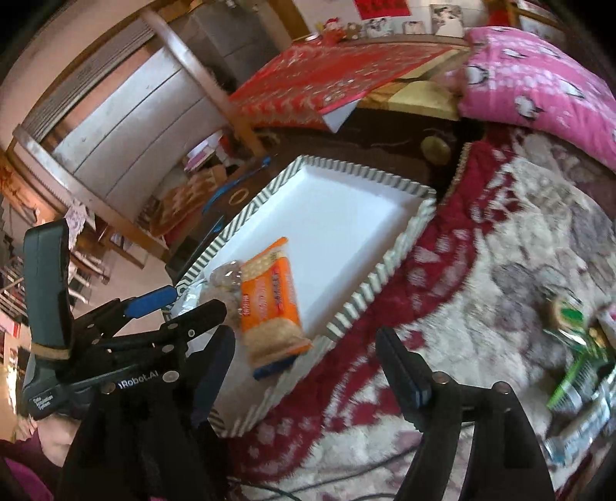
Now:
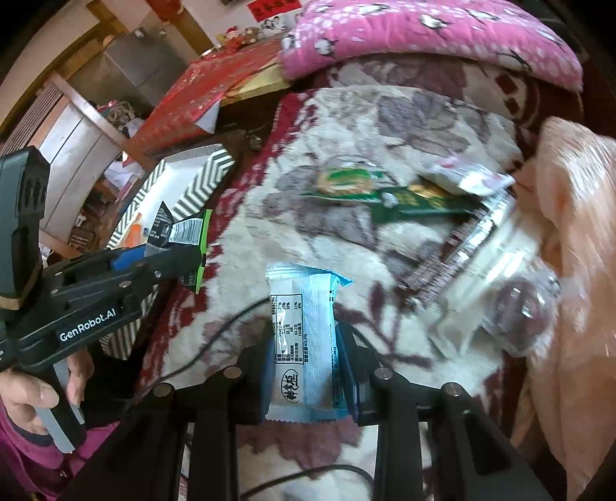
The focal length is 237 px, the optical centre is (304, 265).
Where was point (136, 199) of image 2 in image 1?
[255, 200]
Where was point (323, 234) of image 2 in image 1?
[541, 366]
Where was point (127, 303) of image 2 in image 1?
on the gripper
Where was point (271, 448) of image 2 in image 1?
out of view
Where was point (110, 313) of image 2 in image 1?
on the gripper
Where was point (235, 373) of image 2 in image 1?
on the gripper
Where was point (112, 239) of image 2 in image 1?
[212, 245]
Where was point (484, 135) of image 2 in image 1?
out of view
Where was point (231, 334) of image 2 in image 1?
hidden
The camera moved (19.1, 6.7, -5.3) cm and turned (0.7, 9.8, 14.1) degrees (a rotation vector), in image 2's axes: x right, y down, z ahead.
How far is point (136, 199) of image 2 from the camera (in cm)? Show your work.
Match in image 1: (255, 200)
Lens distortion: too large to triangulate
Depth by eye ≈ 37.7 cm
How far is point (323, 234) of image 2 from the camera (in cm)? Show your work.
Match in image 1: (541, 366)
Lens distortion: too large to triangulate
Depth by eye ≈ 20.5 cm
